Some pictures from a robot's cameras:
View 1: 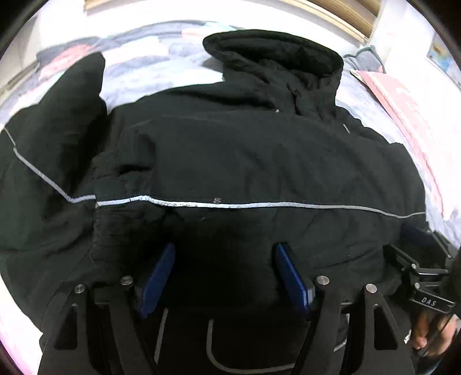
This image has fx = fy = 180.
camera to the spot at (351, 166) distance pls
14.7cm.
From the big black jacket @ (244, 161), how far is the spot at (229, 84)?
13.2cm.
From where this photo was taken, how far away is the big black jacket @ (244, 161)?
12.6cm.
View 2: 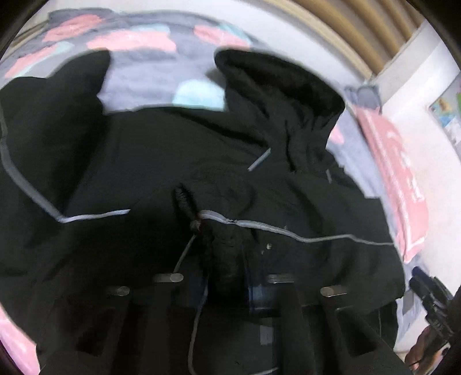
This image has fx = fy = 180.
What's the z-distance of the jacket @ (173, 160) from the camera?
16.3cm.
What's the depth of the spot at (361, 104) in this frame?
63.3cm.
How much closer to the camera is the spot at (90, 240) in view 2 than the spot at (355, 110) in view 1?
19.6cm.
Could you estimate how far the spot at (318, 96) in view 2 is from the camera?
27.8cm.
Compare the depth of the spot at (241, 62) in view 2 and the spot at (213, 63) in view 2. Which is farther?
The spot at (213, 63) in view 2.
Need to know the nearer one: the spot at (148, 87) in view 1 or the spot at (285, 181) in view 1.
The spot at (285, 181) in view 1.
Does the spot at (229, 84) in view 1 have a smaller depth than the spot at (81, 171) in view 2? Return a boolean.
False
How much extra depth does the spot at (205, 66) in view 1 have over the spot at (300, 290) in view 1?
19.8cm.
